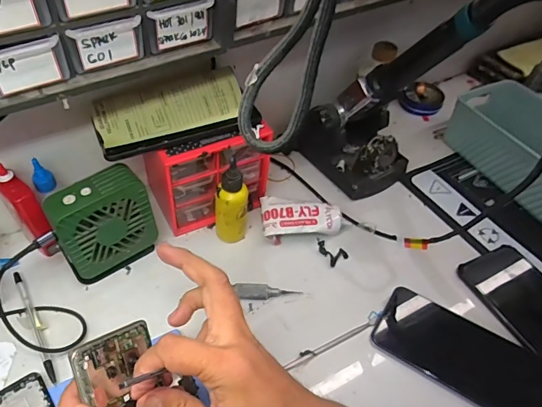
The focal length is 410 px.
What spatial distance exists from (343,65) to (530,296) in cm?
38.0

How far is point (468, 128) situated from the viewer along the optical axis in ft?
2.00

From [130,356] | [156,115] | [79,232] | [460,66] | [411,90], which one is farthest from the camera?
[460,66]

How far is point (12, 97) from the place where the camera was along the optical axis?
0.26m

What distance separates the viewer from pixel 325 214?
492 millimetres

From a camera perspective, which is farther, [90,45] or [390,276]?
[390,276]

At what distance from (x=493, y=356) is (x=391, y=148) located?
260 millimetres

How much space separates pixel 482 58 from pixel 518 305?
0.49m

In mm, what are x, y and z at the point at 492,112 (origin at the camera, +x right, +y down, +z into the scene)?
(305, -125, 631)

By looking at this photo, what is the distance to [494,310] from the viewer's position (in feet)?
1.50

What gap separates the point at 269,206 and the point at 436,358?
23.3cm

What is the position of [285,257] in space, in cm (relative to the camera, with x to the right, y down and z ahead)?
(1.4, 6.5, 48.4)

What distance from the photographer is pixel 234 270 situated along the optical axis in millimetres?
463

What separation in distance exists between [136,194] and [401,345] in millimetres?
304

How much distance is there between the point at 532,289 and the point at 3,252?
0.59 metres

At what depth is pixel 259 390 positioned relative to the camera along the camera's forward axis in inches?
9.83

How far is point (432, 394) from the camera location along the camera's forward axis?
39.8 centimetres

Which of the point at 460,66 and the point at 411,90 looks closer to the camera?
the point at 411,90

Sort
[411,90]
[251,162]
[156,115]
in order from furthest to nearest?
[411,90] → [251,162] → [156,115]

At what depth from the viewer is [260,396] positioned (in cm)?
24.8

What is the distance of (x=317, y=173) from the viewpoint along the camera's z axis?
1.916 ft

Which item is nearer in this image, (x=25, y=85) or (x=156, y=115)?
(x=25, y=85)

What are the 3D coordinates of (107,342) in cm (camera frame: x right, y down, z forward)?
(-11.3, 9.6, 26.4)
